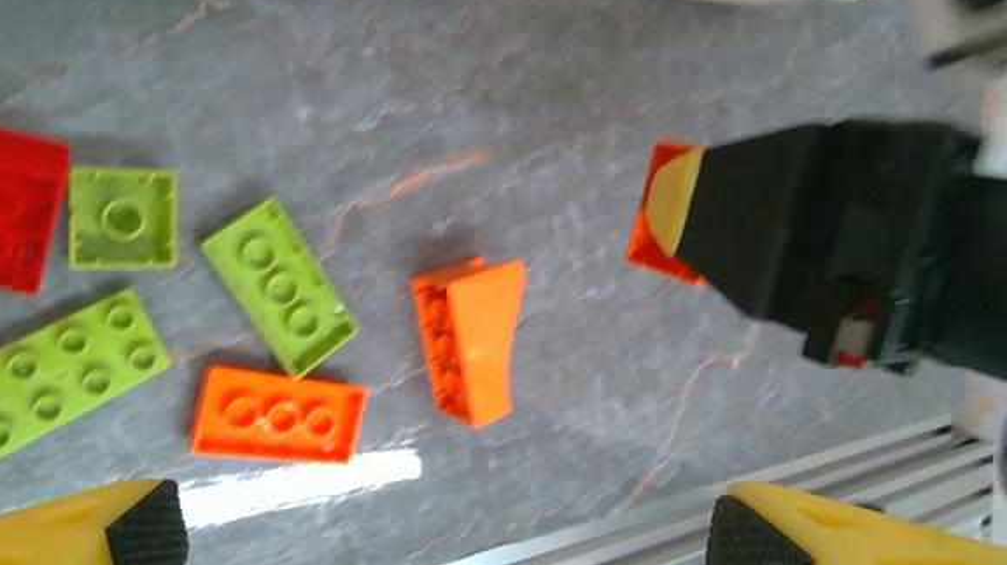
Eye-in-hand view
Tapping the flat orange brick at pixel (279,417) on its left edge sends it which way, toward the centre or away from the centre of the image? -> Toward the centre.
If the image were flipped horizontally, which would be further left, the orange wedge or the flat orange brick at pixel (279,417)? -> The orange wedge.
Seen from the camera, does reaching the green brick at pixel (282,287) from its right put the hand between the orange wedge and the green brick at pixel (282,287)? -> Yes.
